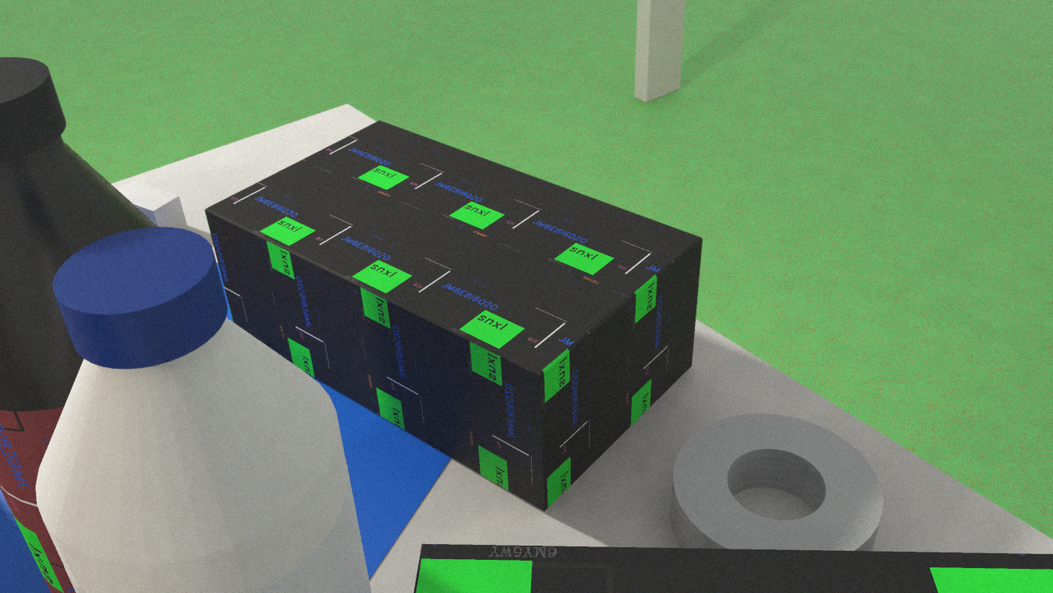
1. camera to the surface at (90,158) longer than camera to the bottle near (189,438)? Answer yes or no.
Yes
2. Which is the far one, the surface at (598,324) or the surface at (741,156)?
The more distant is the surface at (741,156).
3. How far back from the lens is the box near (463,300)?
Approximately 0.343 m.
4. How much distance separates the camera from the surface at (1039,248)?
Close to 2.061 m.
5. Between the surface at (12,124) and the surface at (437,253), what's closest to the camera?
The nearer one is the surface at (12,124).
6. the depth at the surface at (156,561)?
Roughly 0.196 m from the viewpoint.
